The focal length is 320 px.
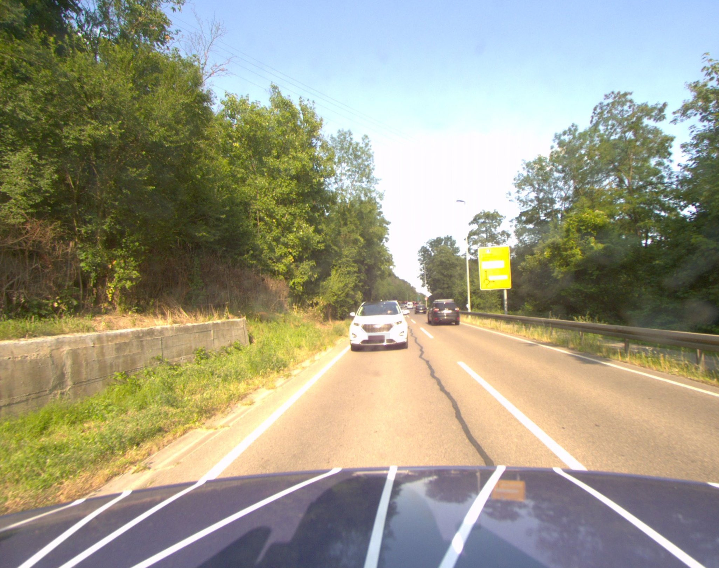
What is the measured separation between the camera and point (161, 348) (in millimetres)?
6798

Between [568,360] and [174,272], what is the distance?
37.7 ft

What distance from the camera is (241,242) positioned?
49.9 ft

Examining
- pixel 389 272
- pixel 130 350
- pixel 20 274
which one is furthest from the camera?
pixel 389 272

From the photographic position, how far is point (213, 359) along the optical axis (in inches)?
331

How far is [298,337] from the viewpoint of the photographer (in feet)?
43.9

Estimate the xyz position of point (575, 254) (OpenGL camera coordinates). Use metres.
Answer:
(10.65, 1.47, -14.67)

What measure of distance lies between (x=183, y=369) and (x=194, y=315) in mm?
3669

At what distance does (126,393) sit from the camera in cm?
494

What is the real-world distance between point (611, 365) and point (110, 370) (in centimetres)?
1025

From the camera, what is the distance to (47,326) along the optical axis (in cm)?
652

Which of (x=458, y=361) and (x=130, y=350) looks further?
(x=458, y=361)

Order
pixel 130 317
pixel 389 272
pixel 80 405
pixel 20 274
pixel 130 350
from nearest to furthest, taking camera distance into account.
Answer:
pixel 80 405, pixel 130 350, pixel 20 274, pixel 130 317, pixel 389 272

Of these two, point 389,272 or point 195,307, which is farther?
point 389,272

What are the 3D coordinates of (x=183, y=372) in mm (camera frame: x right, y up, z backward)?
(-3772, -1958, -7306)

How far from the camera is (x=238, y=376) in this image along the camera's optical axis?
7.21 metres

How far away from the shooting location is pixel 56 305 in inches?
284

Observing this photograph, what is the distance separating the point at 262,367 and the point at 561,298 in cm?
1657

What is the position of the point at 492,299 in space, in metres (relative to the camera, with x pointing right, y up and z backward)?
(16.76, -1.92, -38.03)

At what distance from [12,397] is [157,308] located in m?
4.98

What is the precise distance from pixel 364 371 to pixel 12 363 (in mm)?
5719

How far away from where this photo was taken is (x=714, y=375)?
571cm

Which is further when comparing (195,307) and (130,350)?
(195,307)
